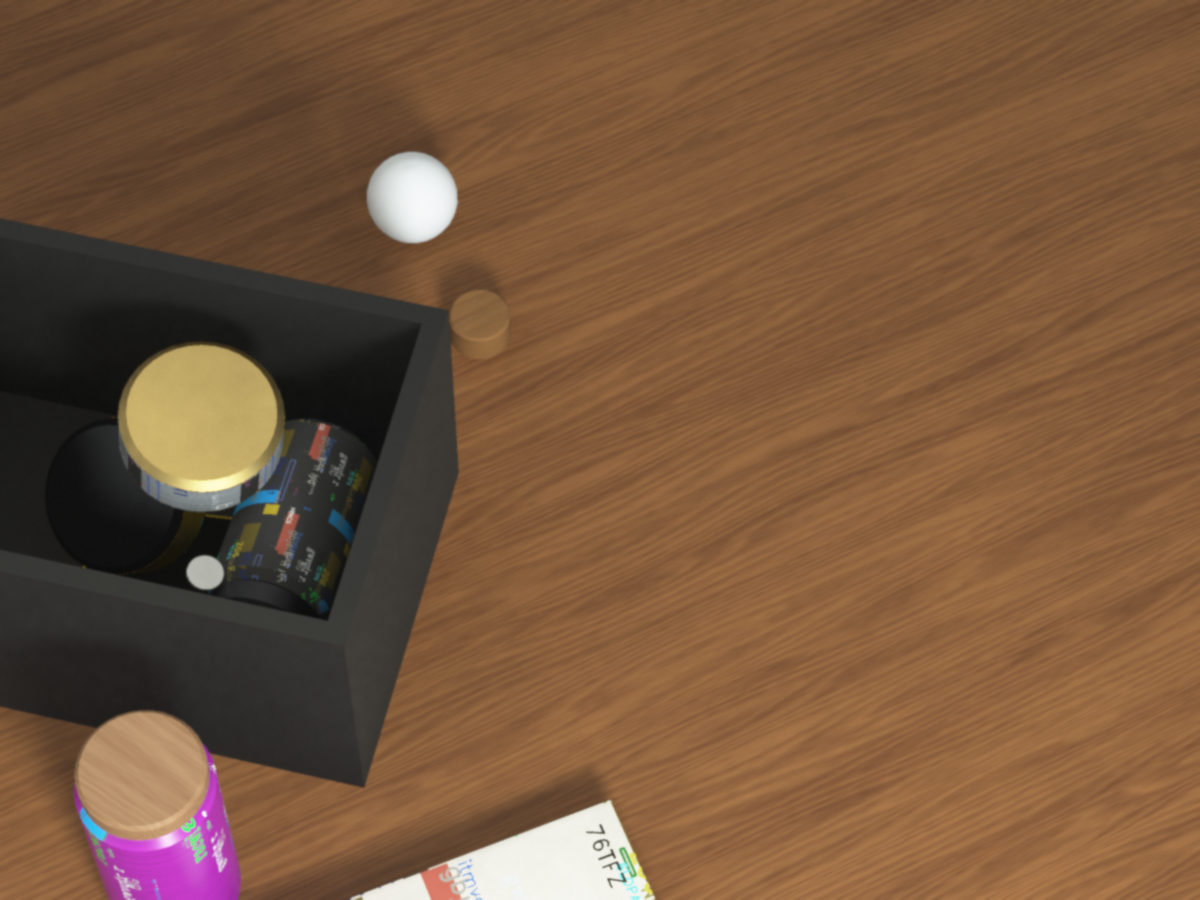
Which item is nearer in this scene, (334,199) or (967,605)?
(967,605)

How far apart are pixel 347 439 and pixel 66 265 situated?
0.17m

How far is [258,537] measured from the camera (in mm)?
1545

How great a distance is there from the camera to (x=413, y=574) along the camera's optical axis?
162.3cm

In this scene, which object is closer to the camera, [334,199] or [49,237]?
[49,237]

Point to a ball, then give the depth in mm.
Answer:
(412,197), 1743 mm

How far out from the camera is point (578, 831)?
1.57 meters

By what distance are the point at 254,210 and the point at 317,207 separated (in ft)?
0.12

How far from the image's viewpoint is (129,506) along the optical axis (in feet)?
5.32

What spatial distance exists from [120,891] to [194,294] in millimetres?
314

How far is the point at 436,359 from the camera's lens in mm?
1554

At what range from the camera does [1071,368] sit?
5.729 ft

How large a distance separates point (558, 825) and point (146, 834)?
0.24m

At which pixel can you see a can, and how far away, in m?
(201,426), 1.541 m

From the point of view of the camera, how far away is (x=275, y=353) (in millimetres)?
1617

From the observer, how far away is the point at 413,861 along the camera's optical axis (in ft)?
5.21

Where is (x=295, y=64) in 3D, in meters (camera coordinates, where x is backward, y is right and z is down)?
(-1.852, -0.188, -0.237)

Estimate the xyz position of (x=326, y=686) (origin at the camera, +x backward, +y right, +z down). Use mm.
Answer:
(-1507, -137, 119)
